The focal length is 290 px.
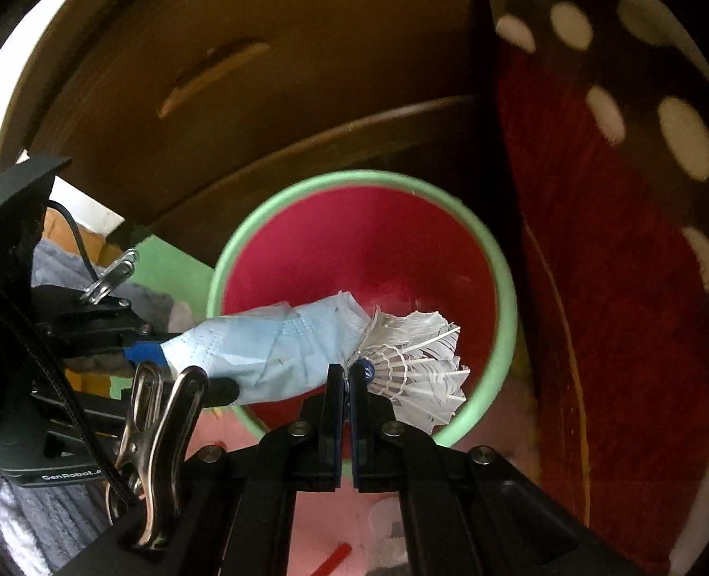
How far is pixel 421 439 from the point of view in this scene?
0.241 ft

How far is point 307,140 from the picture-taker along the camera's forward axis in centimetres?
22.0

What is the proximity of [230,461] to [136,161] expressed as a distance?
0.255 m

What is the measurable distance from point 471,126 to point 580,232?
0.146 metres

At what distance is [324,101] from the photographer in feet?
0.612

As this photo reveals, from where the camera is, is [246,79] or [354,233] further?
[354,233]

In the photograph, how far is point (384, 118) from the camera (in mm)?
210

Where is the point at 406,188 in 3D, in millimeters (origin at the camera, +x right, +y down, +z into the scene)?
(44, -84, 226)

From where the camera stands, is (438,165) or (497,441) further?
(497,441)

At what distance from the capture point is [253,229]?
26.3cm

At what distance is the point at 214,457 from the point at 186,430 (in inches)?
0.49

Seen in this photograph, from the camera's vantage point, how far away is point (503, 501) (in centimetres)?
4.8

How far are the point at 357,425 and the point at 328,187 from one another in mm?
218

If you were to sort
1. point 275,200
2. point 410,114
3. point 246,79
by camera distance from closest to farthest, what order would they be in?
1. point 246,79
2. point 410,114
3. point 275,200

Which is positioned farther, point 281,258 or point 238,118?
point 281,258

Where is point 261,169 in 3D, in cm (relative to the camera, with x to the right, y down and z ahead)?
(-8.6, -11.0, 23.9)

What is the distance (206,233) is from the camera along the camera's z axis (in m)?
0.307

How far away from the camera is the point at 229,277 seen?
0.886 feet

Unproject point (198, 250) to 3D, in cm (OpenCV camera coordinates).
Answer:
(-20.8, -5.1, 33.9)

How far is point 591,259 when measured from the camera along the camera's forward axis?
13.0cm

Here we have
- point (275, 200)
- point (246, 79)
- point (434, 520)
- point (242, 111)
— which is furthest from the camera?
point (275, 200)

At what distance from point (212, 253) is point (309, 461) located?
34.7 centimetres

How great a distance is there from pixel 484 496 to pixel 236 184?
289 mm
